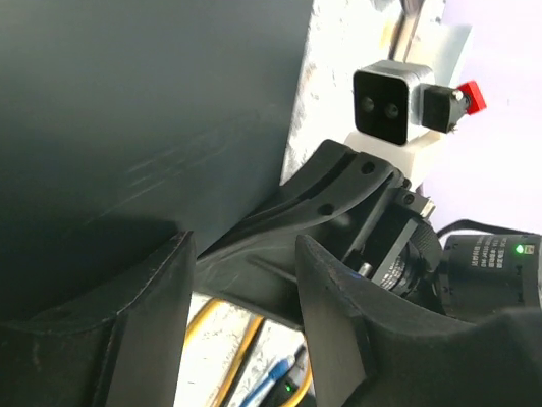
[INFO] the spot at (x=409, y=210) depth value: 21 cm
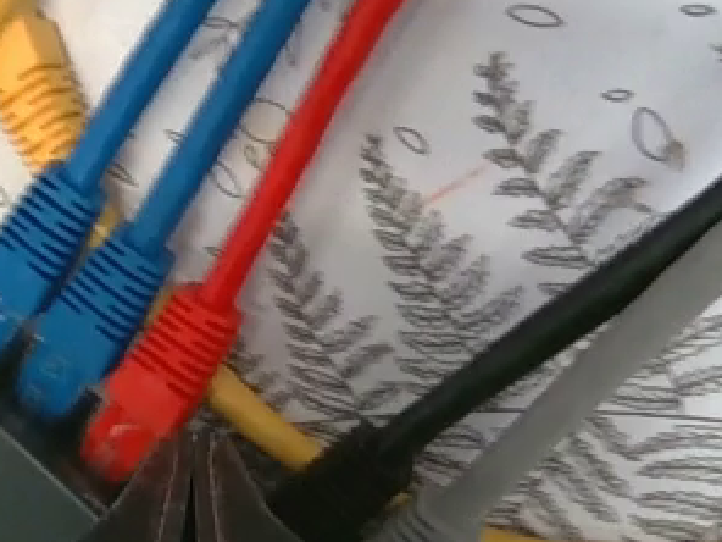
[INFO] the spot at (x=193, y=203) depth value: 15 cm
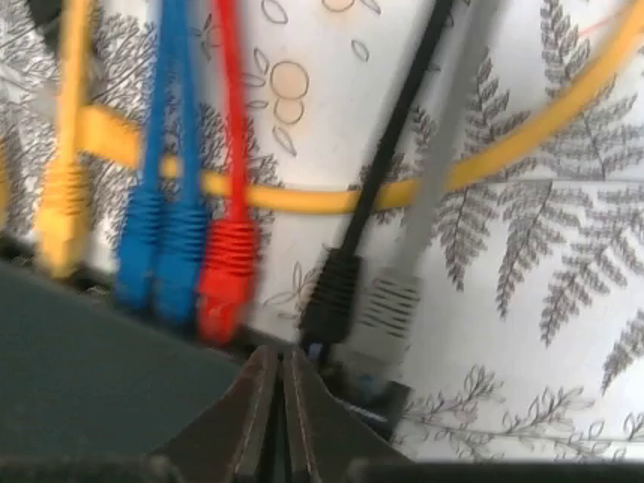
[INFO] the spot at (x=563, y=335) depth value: 15 cm
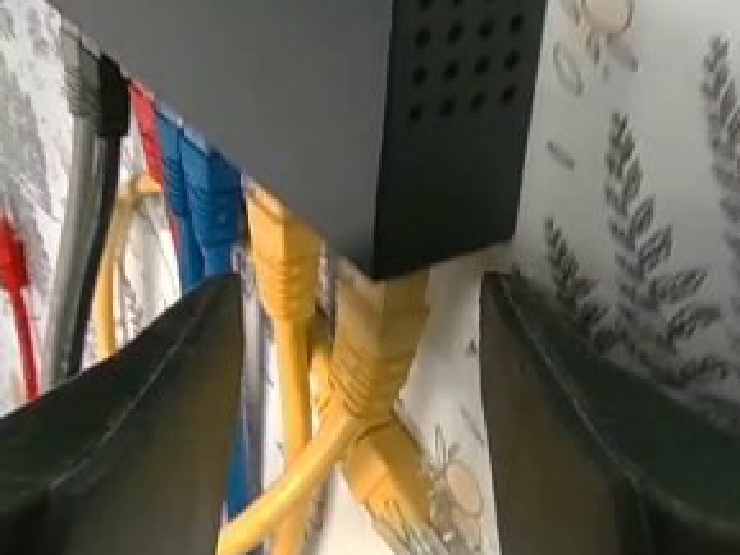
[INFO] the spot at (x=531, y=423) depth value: 10 cm
